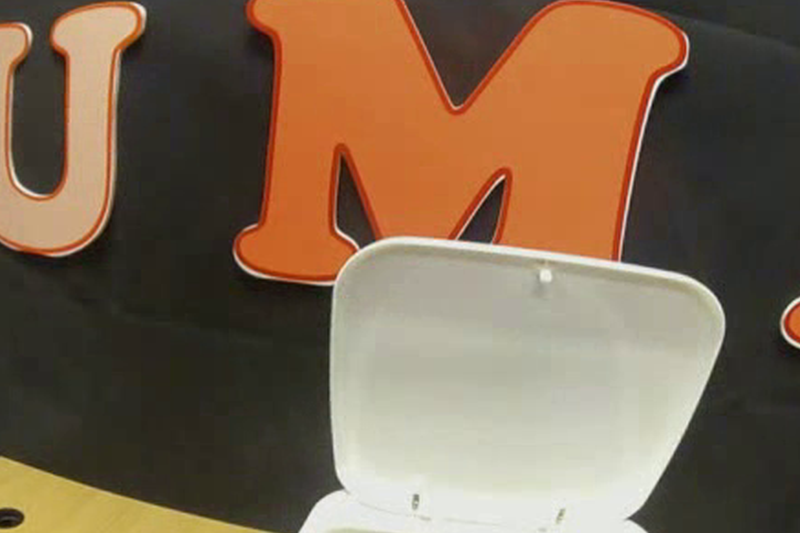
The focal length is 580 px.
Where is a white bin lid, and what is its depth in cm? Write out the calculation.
Location: (518, 356)
Edge pixels: (330, 364), (692, 409)
Size in the image = sqrt((692 - 330)^2 + (409 - 364)^2) = 365 px
True size ≈ 18.9 cm
Distance from the camera = focal length * true size / size in the image = 580 * 18.9 / 365 = 30.0 cm
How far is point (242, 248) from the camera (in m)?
0.472
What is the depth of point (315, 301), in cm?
48.4
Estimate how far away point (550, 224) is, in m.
0.430
